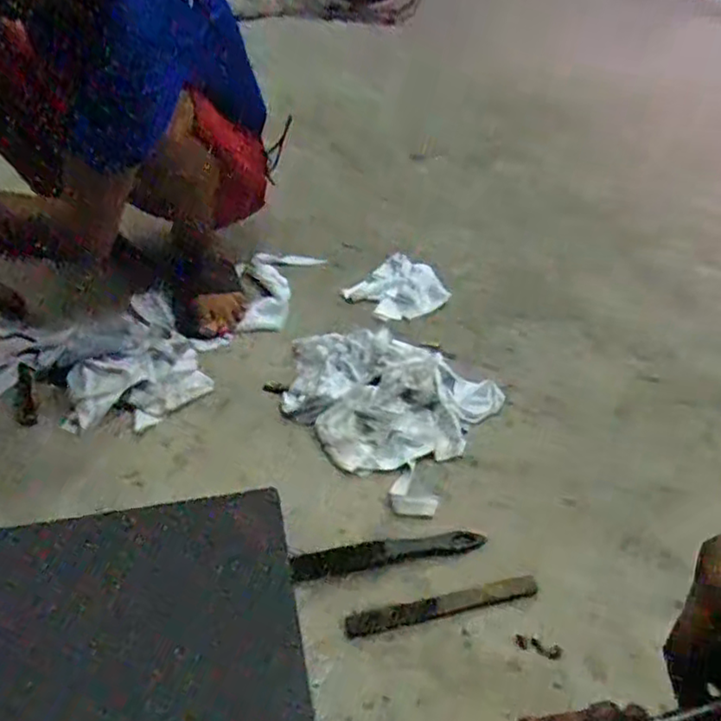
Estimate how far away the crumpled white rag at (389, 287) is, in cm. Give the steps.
Endpoints: (340, 293), (451, 296)
Real span: about 22.0 cm
Span in pixels = sqrt((451 - 340)^2 + (296 - 293)^2) = 111 px
Focal length: about 660 px
Depth = focal length * real span / span in pixels = 660 * 22.0 / 111 = 130.8 cm
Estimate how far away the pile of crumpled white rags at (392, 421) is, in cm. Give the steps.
Endpoints: (293, 342), (464, 451)
Real span: about 32.0 cm
Span in pixels = sqrt((464 - 293)^2 + (451 - 342)^2) = 203 px
Depth = focal length * real span / span in pixels = 660 * 32.0 / 203 = 104.0 cm
